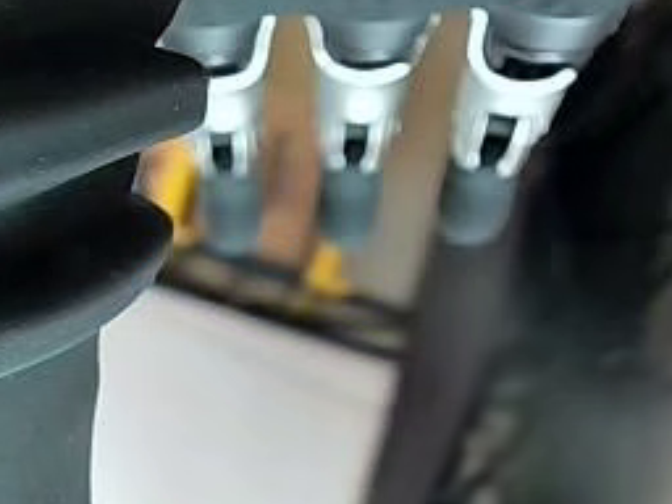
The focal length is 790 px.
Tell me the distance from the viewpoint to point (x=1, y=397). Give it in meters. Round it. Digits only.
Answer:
0.06
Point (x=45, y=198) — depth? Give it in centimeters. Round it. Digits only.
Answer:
6
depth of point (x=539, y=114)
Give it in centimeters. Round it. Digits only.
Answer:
16
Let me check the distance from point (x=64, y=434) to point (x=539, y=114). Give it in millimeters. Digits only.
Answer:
117
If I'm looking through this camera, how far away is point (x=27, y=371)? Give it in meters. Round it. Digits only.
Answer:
0.07
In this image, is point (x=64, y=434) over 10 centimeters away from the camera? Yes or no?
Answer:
no
